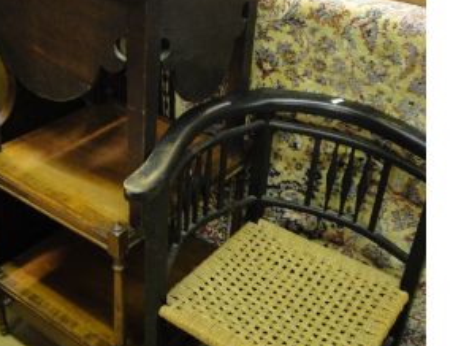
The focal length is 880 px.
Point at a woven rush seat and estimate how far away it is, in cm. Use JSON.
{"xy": [287, 311], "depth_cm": 160.5}
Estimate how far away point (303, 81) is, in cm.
170.2
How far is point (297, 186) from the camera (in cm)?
182.8
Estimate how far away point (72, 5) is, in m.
1.431
